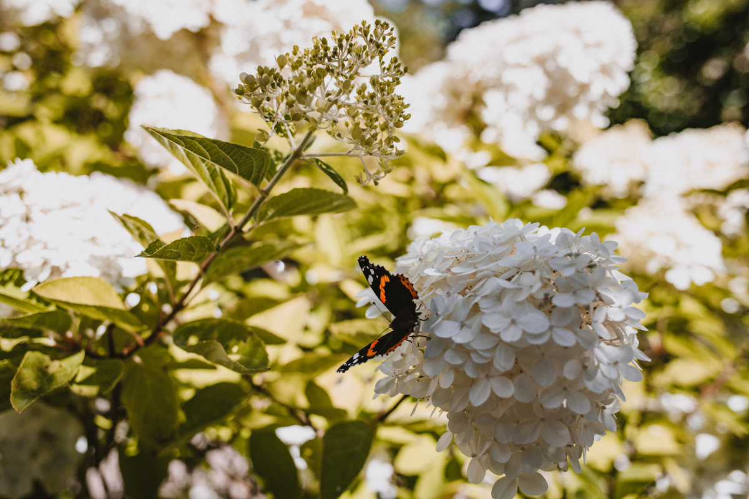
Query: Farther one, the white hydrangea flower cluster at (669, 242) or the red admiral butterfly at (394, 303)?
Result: the white hydrangea flower cluster
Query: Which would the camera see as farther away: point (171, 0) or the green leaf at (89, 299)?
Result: point (171, 0)
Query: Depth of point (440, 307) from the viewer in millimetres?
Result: 168 mm
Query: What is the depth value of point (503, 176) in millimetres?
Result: 514 mm
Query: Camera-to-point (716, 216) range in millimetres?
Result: 524 mm
